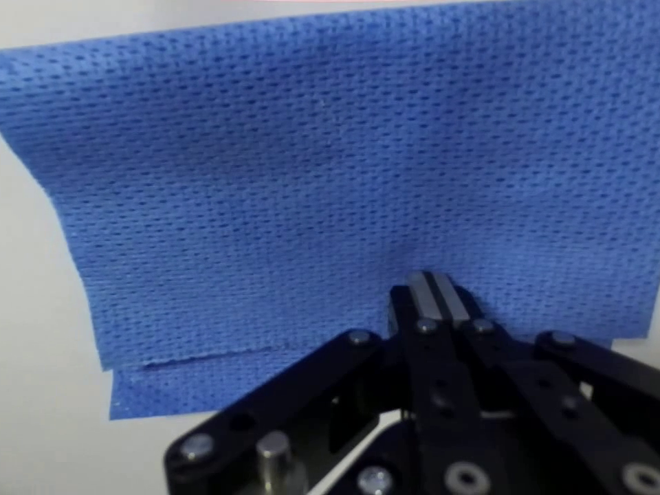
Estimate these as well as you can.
is the spot at (546, 95) behind the spot at (599, 467) depth-wise
(yes/no)
yes
Is the spot at (301, 233) further away from the camera than the spot at (448, 445)? (yes/no)
yes
Let me know the depth of the spot at (91, 141).
The image puts the spot at (91, 141) at a depth of 14.7 cm.
